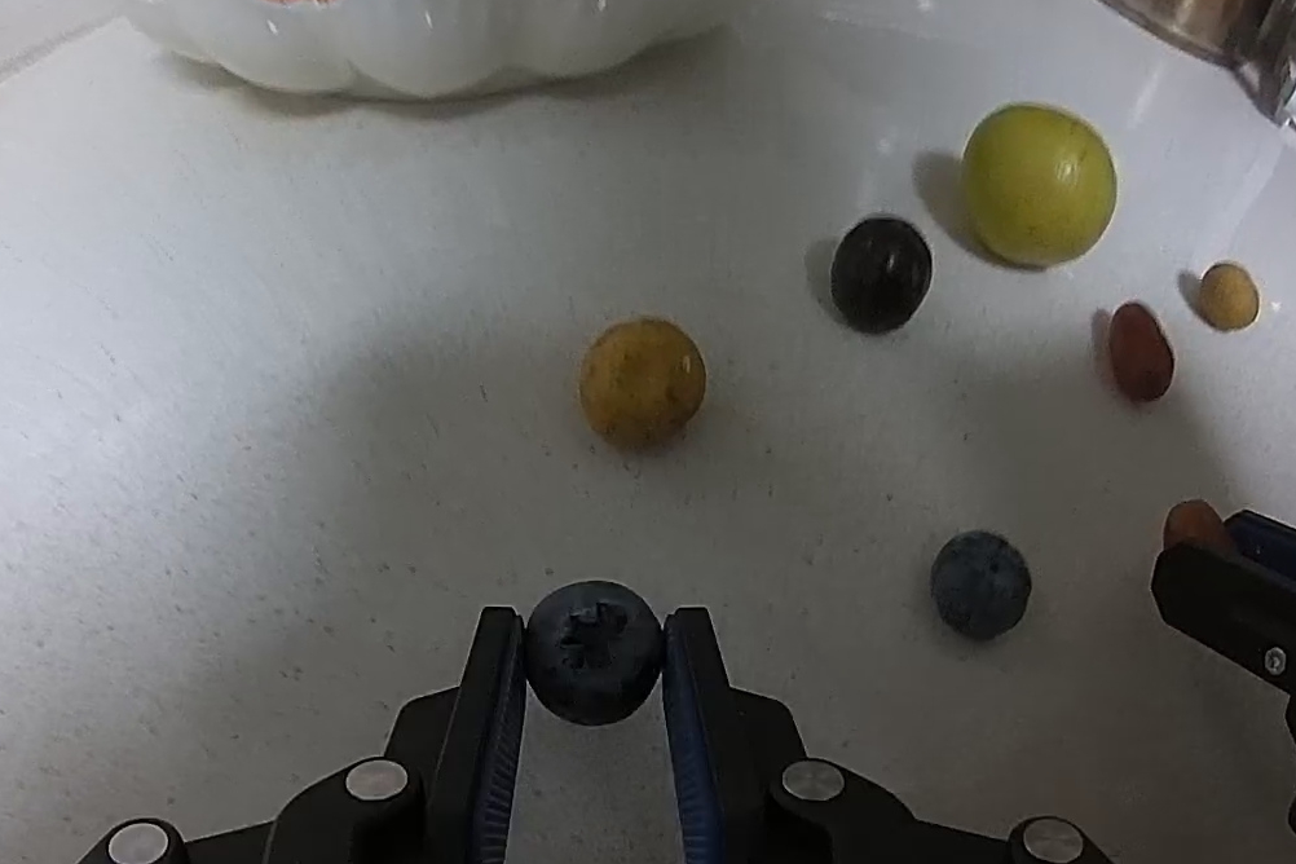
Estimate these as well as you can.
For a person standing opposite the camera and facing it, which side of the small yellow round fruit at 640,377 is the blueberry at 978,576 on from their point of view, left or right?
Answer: Left
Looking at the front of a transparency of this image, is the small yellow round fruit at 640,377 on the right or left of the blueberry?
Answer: Left
